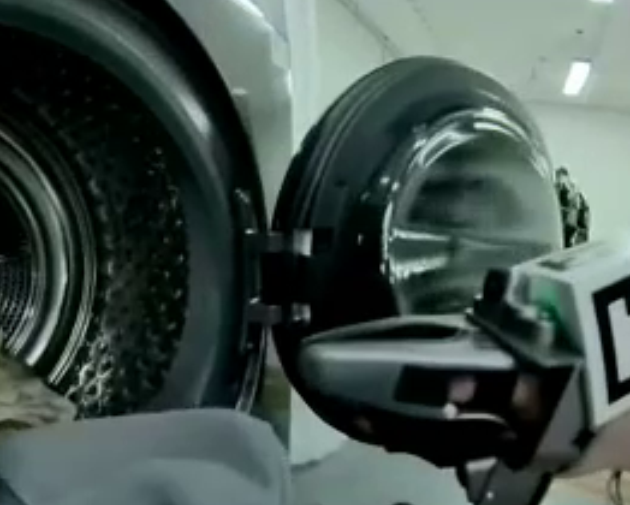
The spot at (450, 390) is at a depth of 161 mm.
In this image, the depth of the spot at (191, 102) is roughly 276 mm.
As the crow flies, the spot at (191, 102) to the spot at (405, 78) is 214 mm.
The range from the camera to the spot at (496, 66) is 4346 mm.
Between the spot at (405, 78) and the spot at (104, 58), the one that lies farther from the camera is the spot at (405, 78).
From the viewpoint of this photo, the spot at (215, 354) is 329 mm away.
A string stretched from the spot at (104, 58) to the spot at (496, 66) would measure 5235 mm.
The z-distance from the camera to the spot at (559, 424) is 139 mm.
